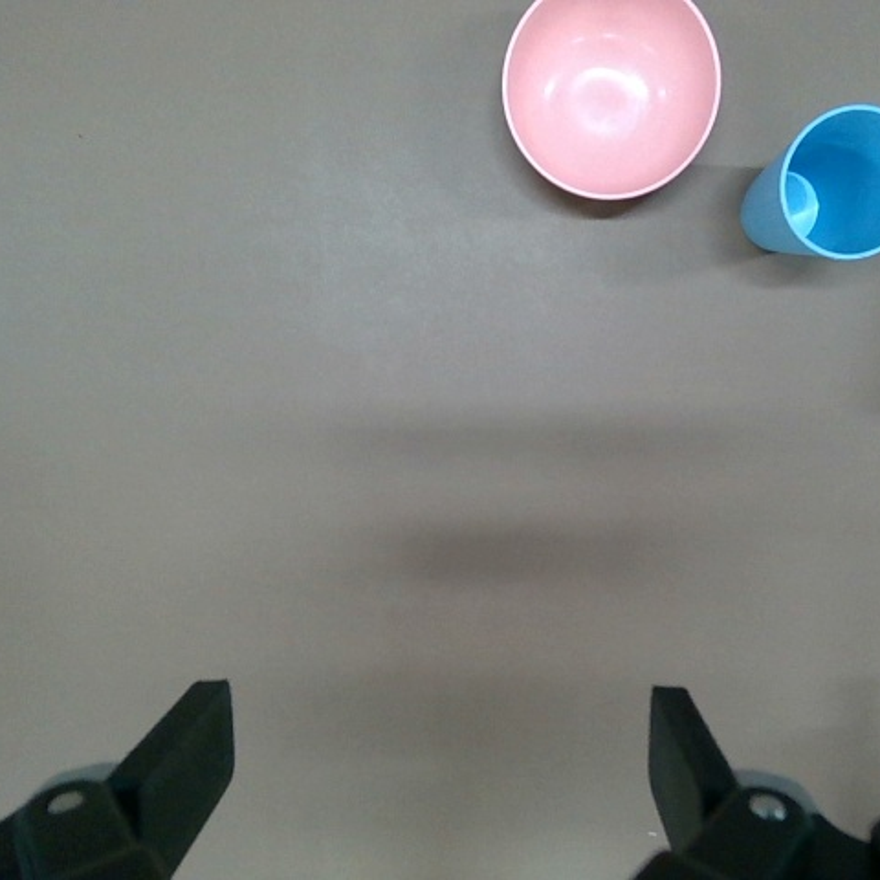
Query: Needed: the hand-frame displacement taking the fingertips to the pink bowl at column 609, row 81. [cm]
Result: The fingertips need to go 9.1 centimeters right, 26.2 centimeters up and 33.6 centimeters forward.
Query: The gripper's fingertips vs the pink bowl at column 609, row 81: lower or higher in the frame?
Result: The gripper's fingertips are lower in the frame.
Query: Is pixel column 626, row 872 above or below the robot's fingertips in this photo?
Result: Pixel column 626, row 872 appears below the robot's fingertips in the photo.
